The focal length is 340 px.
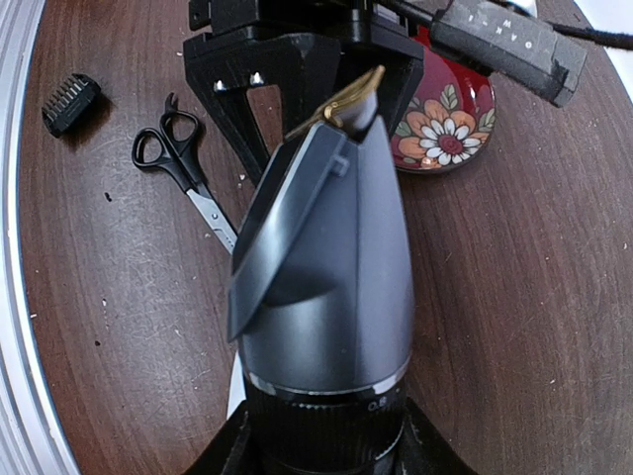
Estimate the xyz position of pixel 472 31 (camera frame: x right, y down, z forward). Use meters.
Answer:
(0.048, -0.064, 0.085)

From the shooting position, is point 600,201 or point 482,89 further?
point 600,201

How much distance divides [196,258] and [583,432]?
0.38 metres

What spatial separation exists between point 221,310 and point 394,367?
158 millimetres

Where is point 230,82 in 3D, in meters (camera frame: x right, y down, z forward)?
(-0.033, -0.056, 0.113)

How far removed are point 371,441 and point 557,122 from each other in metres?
0.34

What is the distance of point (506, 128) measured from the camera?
250 millimetres

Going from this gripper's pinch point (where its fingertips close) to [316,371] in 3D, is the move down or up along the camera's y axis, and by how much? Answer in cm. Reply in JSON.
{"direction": "up", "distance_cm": 3.0}

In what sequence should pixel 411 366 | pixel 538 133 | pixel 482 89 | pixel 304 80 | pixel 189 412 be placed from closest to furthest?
pixel 304 80, pixel 189 412, pixel 411 366, pixel 482 89, pixel 538 133

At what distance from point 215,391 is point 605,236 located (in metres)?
0.37

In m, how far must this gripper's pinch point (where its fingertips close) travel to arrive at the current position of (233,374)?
0.11

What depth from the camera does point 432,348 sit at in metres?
0.21

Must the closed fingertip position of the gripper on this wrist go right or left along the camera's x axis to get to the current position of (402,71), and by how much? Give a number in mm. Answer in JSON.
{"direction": "right", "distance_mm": 39}

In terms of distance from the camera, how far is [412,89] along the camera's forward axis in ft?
0.53

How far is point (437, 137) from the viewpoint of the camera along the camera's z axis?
0.751ft

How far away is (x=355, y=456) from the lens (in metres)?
0.06

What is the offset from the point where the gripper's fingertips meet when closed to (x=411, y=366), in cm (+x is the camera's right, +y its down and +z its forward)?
(5.9, 3.3, 11.6)

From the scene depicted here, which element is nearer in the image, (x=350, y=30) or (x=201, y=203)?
(x=350, y=30)

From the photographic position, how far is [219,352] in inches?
7.65

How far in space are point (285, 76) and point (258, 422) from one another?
0.316 feet

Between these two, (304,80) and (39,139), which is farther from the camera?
(39,139)

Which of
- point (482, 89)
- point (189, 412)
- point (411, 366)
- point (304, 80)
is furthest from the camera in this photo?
point (482, 89)

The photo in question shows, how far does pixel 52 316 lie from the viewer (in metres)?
0.18

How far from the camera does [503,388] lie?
213 millimetres

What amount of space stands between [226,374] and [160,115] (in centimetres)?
18.4

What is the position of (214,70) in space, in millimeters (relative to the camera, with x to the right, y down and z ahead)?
(-40, -62, 112)

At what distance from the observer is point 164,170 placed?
0.673 feet
